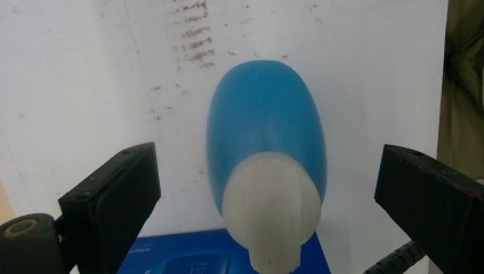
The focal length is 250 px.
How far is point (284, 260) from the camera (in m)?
0.075
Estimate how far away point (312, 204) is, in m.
0.079
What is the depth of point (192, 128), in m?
0.269
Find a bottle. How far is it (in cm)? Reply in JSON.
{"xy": [266, 152], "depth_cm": 8.7}
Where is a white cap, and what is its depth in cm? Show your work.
Pixel: (271, 204)
Opposite edges: (241, 162), (300, 250)
Size in pixels = √((300 - 241)² + (250 - 162)²) = 106 px
Physical size ≈ 3.3 cm
Distance from the camera = focal length × physical size / size in pixels = 250 × 3.3 / 106 = 7.8 cm
